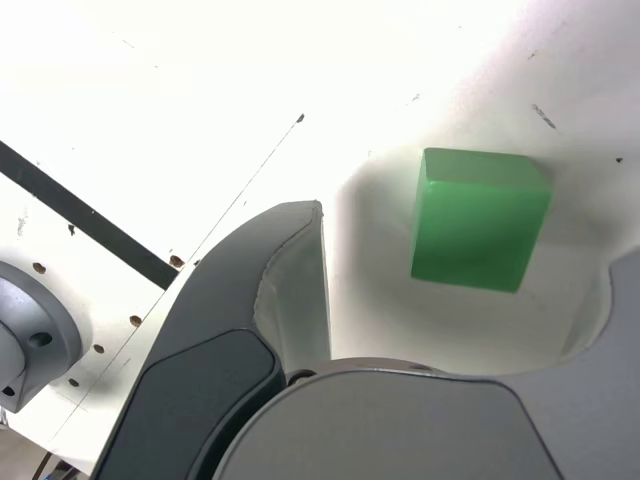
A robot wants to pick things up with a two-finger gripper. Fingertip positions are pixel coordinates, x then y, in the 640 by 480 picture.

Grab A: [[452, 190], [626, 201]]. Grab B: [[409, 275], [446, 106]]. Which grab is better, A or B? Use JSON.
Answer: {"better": "B", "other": "finger_hits_object"}

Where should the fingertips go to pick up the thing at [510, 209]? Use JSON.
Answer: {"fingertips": [[388, 197], [548, 214]]}

